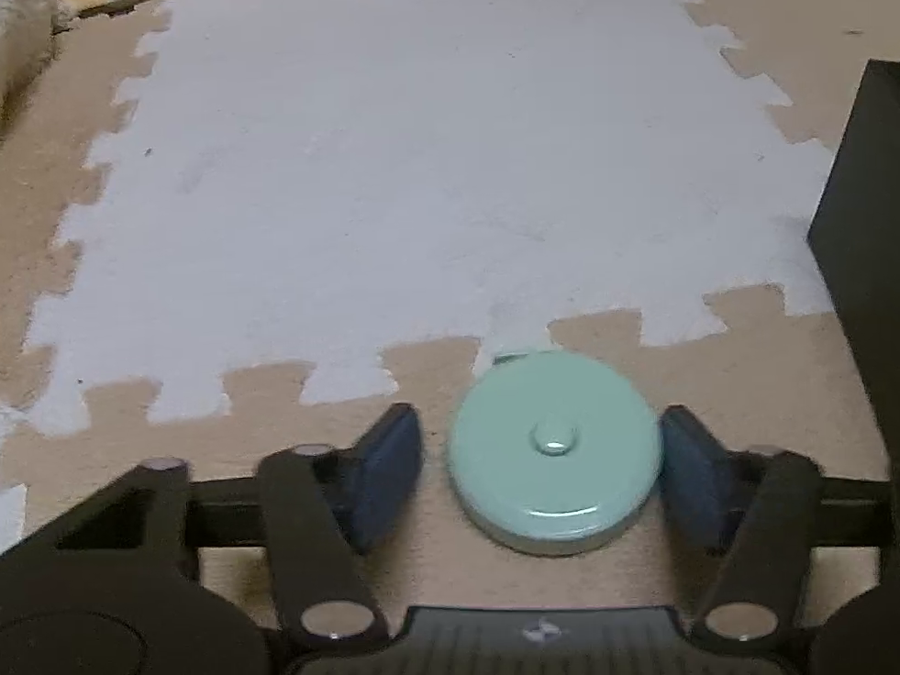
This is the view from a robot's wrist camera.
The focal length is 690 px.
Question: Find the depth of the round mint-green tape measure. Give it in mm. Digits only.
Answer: 152

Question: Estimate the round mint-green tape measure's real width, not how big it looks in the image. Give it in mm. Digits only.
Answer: 48

